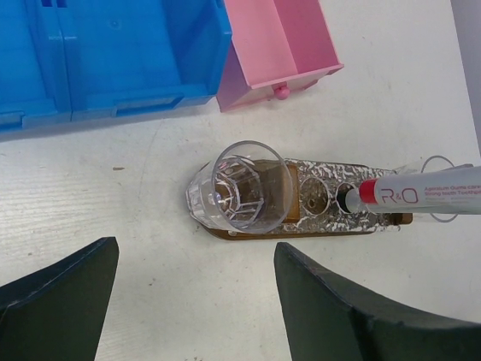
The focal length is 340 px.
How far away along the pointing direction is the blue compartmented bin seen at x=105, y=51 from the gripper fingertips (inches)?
11.3in
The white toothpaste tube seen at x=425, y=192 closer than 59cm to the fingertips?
Yep
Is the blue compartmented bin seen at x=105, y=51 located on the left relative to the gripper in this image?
Yep
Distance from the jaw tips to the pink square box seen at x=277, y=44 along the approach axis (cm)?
39.7cm
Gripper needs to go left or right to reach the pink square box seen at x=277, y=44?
Right
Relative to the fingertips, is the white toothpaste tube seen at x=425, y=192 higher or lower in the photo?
Higher
